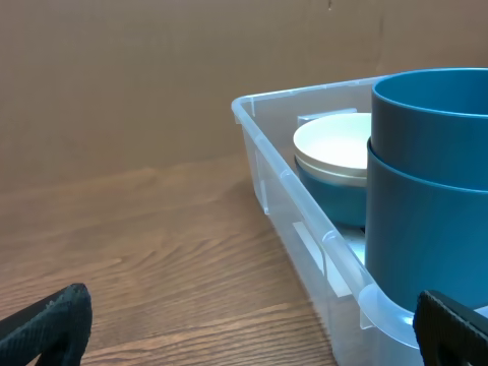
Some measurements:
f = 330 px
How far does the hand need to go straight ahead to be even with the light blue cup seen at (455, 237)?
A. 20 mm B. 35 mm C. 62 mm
C. 62 mm
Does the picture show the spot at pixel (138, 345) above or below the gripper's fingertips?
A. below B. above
A. below
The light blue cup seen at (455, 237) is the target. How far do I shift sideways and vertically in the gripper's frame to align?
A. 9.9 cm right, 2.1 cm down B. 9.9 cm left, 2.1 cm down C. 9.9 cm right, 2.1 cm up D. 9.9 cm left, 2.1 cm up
A. 9.9 cm right, 2.1 cm down
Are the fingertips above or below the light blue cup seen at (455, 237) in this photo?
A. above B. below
B. below
